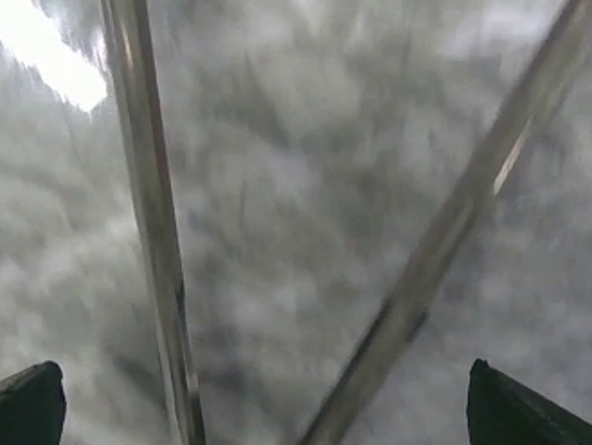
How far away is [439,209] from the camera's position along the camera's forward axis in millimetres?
154

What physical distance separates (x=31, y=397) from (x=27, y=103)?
0.061 metres

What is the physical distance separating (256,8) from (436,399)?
0.098m

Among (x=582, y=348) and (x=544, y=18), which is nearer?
(x=544, y=18)

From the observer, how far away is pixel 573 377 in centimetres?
16.6

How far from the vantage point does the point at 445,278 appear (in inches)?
6.25

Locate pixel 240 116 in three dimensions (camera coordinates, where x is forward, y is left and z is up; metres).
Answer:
(0.148, 0.012, 0.022)

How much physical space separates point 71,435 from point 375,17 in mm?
123

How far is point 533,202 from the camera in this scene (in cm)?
15.3

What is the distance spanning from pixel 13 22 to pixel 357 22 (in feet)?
0.223

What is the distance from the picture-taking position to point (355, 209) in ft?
0.506

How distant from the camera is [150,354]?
16.7 centimetres

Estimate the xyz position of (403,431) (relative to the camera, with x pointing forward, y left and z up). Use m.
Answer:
(0.172, -0.027, -0.052)

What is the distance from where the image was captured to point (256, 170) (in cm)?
15.2

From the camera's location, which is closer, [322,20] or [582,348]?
[322,20]

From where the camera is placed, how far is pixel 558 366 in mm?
165

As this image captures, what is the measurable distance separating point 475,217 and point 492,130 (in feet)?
0.061

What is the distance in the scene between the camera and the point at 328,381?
16.8 cm

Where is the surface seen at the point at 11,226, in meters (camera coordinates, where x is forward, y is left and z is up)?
(0.157, 0.063, -0.001)

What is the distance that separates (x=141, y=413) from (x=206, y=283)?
0.040 m

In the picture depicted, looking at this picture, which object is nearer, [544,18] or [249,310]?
[544,18]
